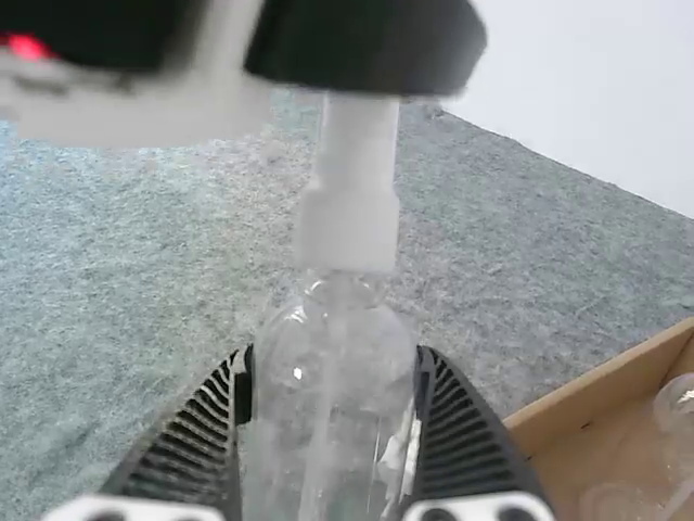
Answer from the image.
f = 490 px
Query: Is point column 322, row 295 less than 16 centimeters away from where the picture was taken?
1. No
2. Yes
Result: 2
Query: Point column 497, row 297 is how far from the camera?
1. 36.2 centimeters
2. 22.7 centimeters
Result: 1
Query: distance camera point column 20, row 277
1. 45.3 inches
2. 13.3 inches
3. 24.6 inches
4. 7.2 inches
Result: 2
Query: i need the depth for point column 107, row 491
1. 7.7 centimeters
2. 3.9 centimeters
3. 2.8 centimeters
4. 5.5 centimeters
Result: 1
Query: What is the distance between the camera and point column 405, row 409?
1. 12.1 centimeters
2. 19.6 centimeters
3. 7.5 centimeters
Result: 1
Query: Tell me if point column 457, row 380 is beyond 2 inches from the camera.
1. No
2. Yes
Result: 2
